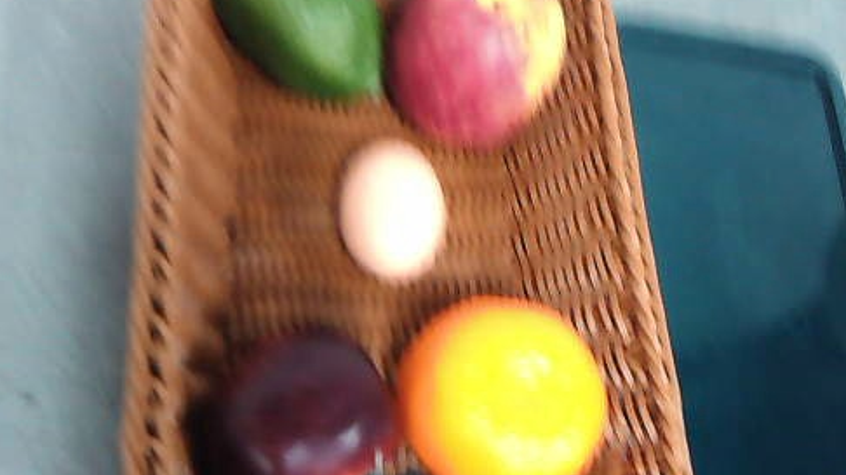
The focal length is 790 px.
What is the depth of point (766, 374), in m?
0.393
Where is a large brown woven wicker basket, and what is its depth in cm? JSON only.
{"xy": [242, 260], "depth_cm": 32.3}
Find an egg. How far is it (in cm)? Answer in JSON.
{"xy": [394, 202], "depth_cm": 31.1}
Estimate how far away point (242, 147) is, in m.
0.338
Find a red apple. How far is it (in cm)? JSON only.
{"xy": [477, 39], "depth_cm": 30.9}
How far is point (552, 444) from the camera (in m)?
0.273
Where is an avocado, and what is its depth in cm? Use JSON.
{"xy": [293, 7], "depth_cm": 31.1}
